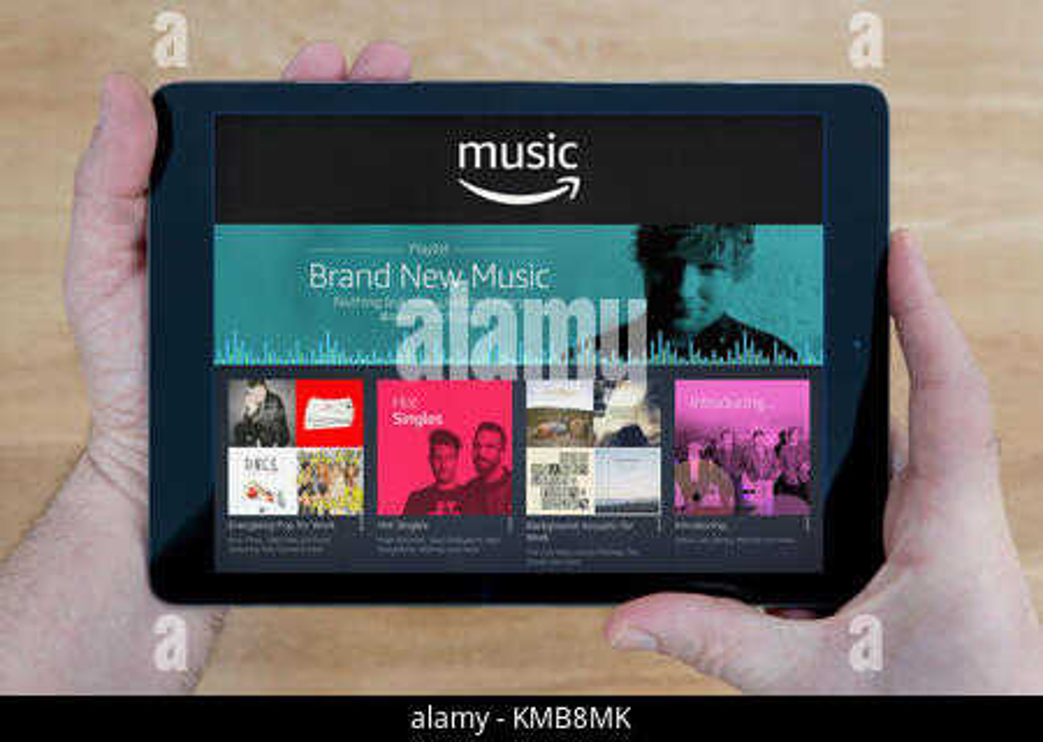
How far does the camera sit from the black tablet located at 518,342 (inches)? 15.4 in
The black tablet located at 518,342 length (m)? 0.239 m
